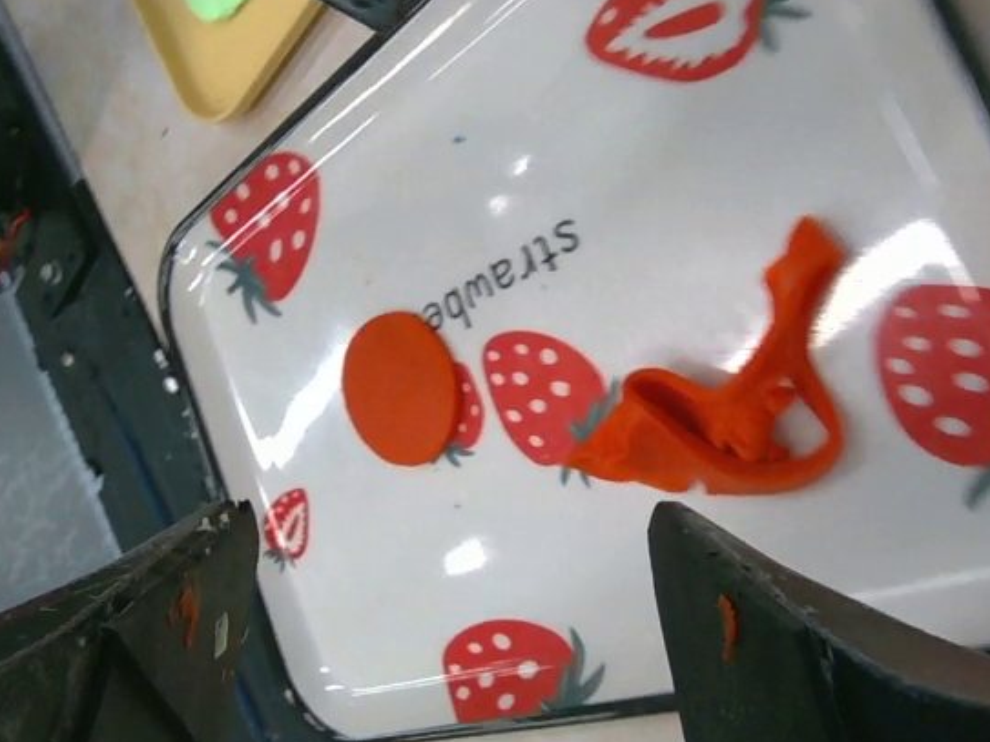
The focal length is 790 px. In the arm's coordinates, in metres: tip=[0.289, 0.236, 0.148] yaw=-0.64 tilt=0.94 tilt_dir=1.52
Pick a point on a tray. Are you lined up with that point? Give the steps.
Tray: pixel (584, 137)
Going straight down, the gripper lands at: (680, 436)
Gap right in the image ≈ -0.043 m
Gap up in the image ≈ 0.096 m
Image right, in the arm's axes = (cos(yaw), sin(yaw)) = (cos(-0.64), sin(-0.64)) = (0.802, -0.597)
Image up, in the arm's axes = (-sin(yaw), cos(yaw)) = (0.597, 0.802)
Move = gap right × image right + gap up × image up = -0.043 × (0.802, -0.597) + 0.096 × (0.597, 0.802) = (0.023, 0.103) m
Goal = tip + move = (0.289, 0.236) + (0.023, 0.103) = (0.312, 0.339) m
Length of the move = √(0.023² + 0.103²) = 0.106 m
Lined up (within 0.02 m)? 0.106 ≥ 0.02, so no
